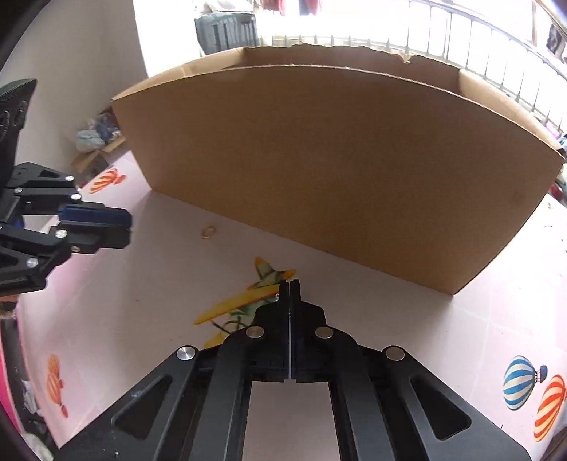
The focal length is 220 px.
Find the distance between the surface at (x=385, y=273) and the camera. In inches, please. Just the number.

7.1

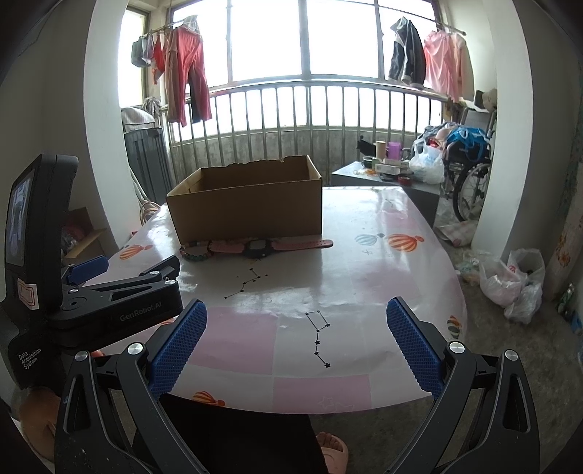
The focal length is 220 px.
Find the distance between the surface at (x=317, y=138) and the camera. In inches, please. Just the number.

68.0

